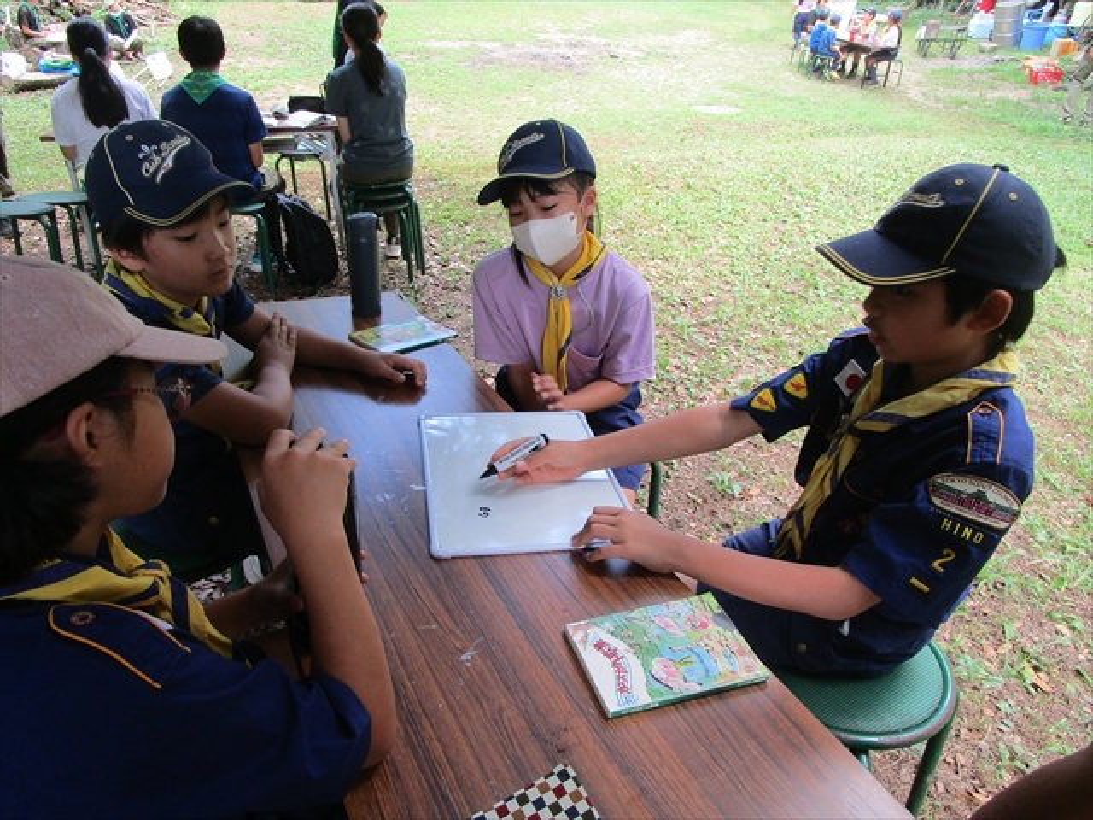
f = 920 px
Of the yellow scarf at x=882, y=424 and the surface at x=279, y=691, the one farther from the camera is the yellow scarf at x=882, y=424.
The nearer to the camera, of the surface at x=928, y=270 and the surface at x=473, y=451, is the surface at x=928, y=270.
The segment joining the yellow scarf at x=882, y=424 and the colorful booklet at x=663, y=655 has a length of 37.3 cm.
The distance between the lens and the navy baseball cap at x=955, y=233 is 90.5 cm.
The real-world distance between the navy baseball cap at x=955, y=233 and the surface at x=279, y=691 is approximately 74.9 cm.
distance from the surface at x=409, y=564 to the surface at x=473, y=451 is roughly 21.9 cm
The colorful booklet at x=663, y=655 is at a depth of 84.6 cm.
